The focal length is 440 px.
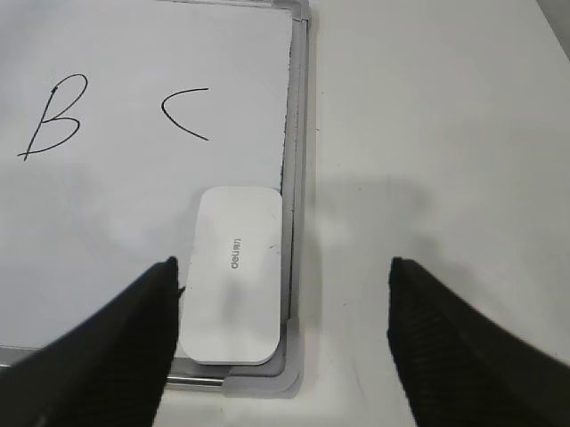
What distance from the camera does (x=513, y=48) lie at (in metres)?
0.471

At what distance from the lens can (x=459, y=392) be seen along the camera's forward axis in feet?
0.255

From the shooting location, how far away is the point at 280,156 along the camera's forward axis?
14.34 inches

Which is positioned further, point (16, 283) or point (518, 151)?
point (518, 151)

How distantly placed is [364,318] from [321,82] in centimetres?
23.5

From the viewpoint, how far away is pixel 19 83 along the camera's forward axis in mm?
400

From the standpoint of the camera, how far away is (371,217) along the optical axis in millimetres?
338

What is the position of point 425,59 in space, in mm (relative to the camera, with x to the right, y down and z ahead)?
(143, -143, 454)

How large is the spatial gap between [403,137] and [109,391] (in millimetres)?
352

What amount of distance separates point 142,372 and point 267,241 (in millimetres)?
190

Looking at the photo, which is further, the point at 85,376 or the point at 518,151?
the point at 518,151

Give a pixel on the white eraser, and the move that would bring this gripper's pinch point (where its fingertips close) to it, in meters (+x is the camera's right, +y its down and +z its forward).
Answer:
(234, 271), offset (-0.031, 0.020, 0.147)

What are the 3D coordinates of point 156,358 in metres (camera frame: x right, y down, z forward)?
(-0.030, 0.037, 0.101)

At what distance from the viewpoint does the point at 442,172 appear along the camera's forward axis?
1.208ft

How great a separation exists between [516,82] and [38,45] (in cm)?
47.3

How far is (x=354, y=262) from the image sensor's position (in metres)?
0.315

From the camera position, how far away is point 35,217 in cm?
32.1

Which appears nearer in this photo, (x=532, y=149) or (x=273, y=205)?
(x=273, y=205)
